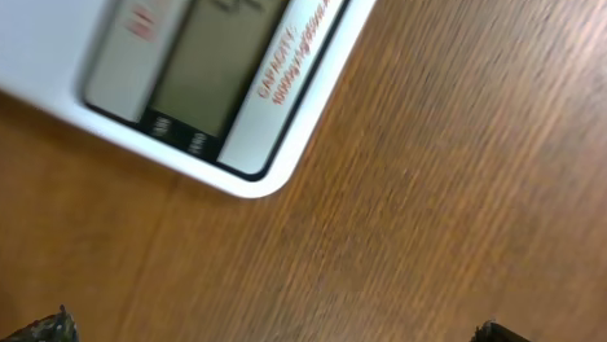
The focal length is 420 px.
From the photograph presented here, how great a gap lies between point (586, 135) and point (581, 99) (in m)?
0.012

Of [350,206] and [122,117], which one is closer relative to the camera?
[122,117]

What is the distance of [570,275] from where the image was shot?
146mm

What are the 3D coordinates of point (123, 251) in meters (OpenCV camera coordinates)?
(-0.060, 0.027, 0.136)

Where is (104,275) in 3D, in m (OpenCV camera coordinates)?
(-0.067, 0.035, 0.136)

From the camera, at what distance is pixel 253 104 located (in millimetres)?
117

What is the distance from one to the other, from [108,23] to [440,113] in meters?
0.101

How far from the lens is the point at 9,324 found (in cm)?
13.6

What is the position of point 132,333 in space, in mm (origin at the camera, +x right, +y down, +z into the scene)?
(-59, 56, 139)

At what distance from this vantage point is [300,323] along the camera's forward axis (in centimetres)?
14.2

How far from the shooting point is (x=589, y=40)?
0.455ft

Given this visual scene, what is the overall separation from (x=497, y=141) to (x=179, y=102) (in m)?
0.100

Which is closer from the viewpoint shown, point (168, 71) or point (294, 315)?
point (168, 71)

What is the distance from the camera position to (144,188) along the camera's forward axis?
0.440 feet

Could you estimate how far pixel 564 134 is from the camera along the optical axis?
0.141 m

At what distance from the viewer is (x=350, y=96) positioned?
13.5 cm

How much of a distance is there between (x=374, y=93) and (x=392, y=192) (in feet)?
0.106

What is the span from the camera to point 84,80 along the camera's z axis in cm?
10.8

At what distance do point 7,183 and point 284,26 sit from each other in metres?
0.102

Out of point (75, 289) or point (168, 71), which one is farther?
point (75, 289)

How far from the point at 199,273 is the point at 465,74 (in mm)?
108
